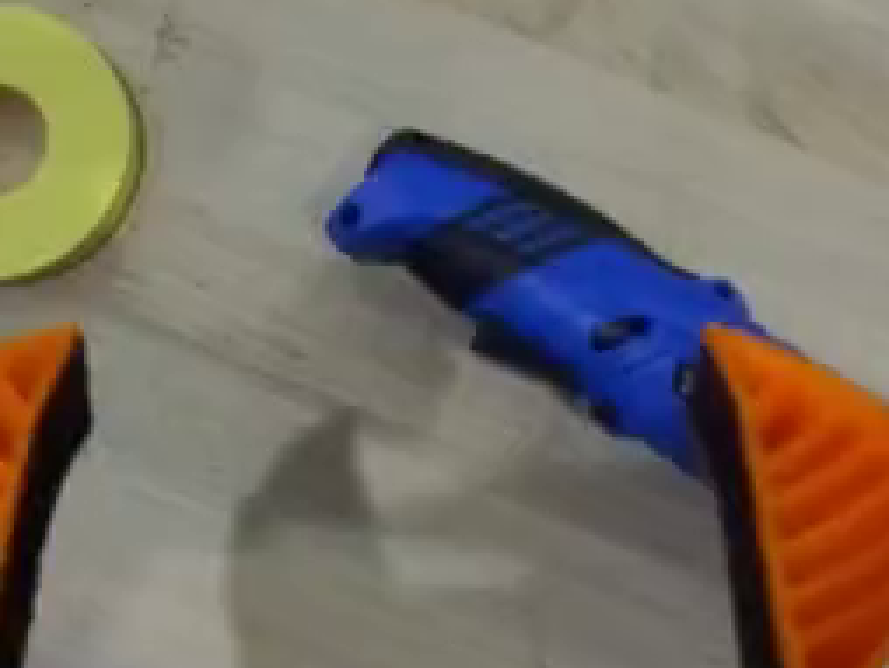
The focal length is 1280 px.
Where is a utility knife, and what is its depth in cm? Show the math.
Position in the image: (544, 292)
Edges: (506, 363), (590, 209)
Apparent span = sqrt((590 - 506)^2 + (363 - 209)^2) = 175 px
True span: about 5.2 cm
Distance = focal length * true span / apparent span = 1280 * 5.2 / 175 = 38.0 cm
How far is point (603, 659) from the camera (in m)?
0.389
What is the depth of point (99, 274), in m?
0.411
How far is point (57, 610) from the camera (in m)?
0.396
